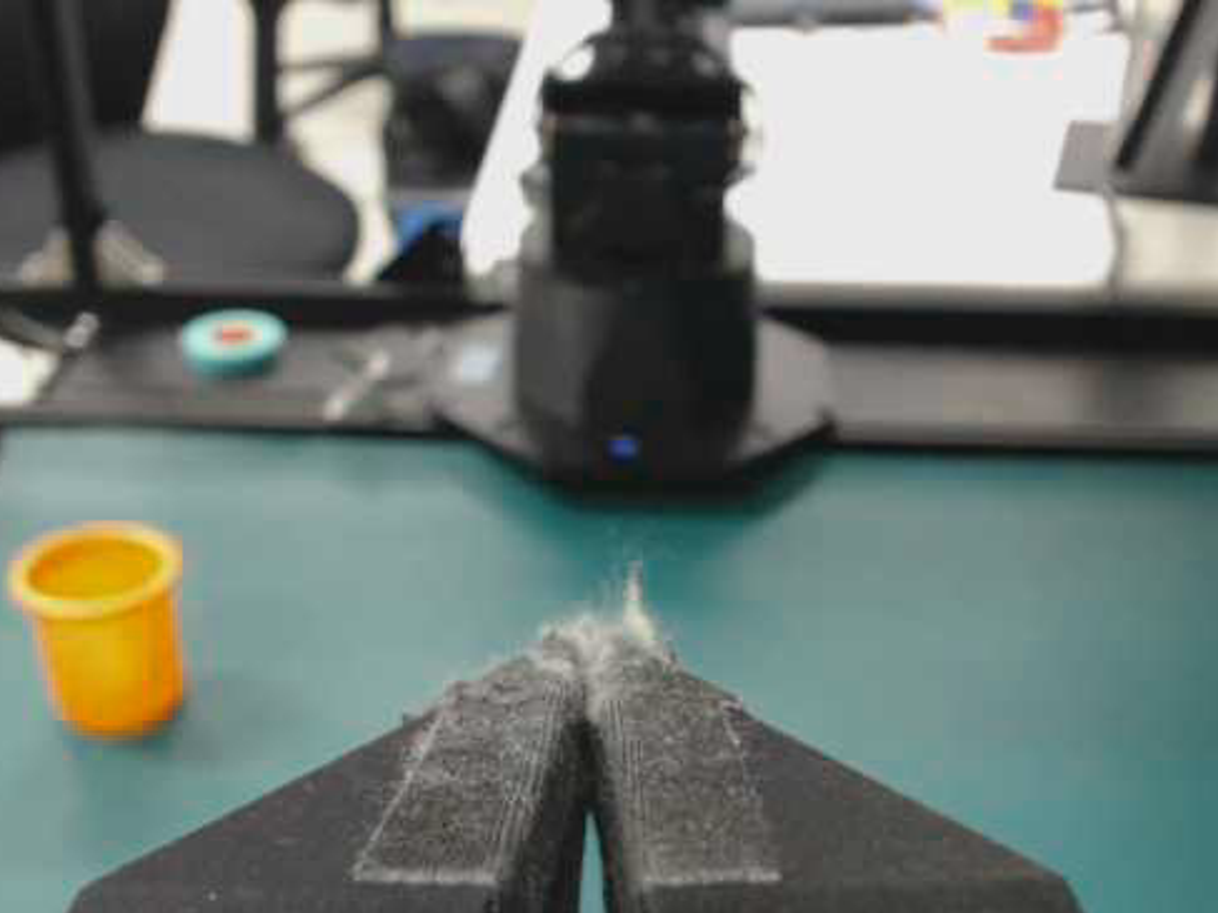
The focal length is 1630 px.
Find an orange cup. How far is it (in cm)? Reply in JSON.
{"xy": [98, 586], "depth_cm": 60.8}
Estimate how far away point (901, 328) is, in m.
0.934
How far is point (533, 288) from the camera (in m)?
0.768
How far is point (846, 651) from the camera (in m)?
0.655
